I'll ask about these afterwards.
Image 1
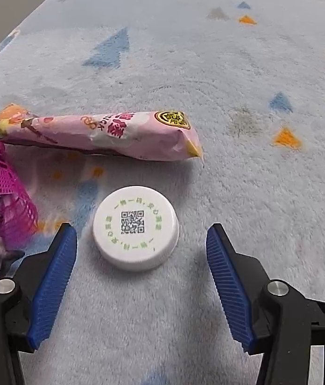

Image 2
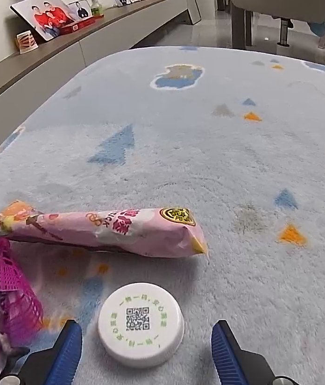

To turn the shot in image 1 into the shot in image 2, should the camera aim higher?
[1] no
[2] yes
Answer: [2] yes
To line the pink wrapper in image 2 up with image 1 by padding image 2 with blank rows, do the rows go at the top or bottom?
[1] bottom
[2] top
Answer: [1] bottom
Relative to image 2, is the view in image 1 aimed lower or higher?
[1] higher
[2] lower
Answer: [2] lower
